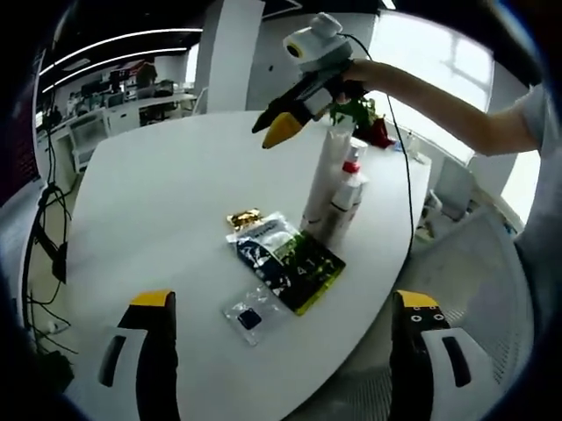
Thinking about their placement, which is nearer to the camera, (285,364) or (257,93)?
(285,364)

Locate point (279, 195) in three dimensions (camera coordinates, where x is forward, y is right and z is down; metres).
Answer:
(0.404, -0.012, -0.033)

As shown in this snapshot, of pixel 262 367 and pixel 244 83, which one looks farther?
pixel 244 83

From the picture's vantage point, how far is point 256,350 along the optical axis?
163 millimetres

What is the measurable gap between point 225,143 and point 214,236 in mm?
424

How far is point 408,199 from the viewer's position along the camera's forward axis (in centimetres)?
52.7

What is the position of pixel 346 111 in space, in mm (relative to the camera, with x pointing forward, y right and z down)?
(953, 364, -586)

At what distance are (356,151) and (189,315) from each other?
1.074 feet

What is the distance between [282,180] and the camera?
0.456 meters

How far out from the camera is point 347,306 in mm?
224

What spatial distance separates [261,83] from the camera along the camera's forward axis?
298.9 centimetres

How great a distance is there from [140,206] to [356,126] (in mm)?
1193

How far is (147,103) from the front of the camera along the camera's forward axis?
61.76 inches

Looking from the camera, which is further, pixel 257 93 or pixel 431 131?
pixel 257 93

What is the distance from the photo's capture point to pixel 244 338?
17.1cm

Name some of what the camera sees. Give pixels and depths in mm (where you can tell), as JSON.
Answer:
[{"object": "red collar", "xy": [351, 167], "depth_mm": 271}, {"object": "white bench", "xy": [167, 194], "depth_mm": 337}, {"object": "dark green-and-black packet", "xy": [285, 260], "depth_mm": 267}, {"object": "small clear sachet", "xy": [250, 316]}, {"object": "tall white bottle", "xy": [326, 180], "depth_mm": 253}]

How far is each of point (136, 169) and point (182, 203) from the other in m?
0.243

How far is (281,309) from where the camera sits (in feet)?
0.689
